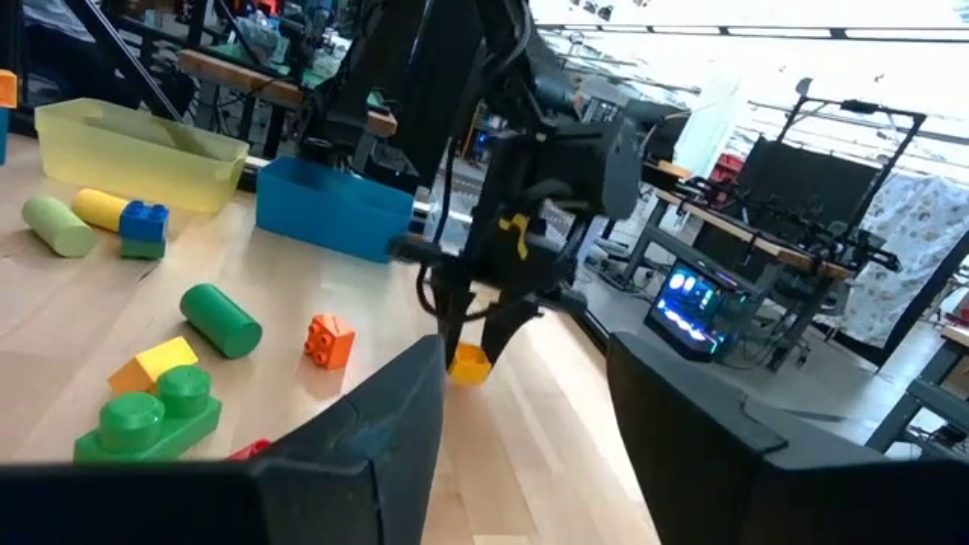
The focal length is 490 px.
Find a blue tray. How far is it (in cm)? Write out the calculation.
Location: (324, 206)
Opposite edges: (257, 187), (404, 229)
Apparent size = √((404 − 257)² + (229 − 187)²) = 153 px
Actual size ≈ 17.4 cm
Depth = focal length × actual size / apparent size = 490 × 17.4 / 153 = 55.7 cm
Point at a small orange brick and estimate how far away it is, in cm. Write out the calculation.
Location: (327, 345)
Opposite edges: (322, 366), (336, 316)
Apparent size = √((336 − 322)² + (366 − 316)²) = 52 px
Actual size ≈ 4.0 cm
Depth = focal length × actual size / apparent size = 490 × 4.0 / 52 = 37.7 cm
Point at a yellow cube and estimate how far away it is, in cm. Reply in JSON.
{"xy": [137, 377], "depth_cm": 27.6}
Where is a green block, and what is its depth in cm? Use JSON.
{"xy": [153, 424], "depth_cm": 24.3}
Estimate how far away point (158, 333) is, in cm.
35.1
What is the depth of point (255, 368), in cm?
35.3
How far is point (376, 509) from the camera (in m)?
0.060
